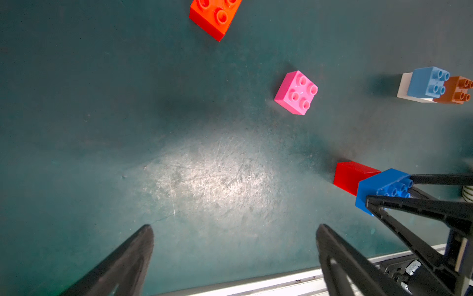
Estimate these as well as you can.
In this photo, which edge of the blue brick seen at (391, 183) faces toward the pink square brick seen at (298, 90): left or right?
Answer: left
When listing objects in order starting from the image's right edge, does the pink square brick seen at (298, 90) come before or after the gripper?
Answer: before
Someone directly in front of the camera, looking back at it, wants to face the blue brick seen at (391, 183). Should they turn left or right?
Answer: left
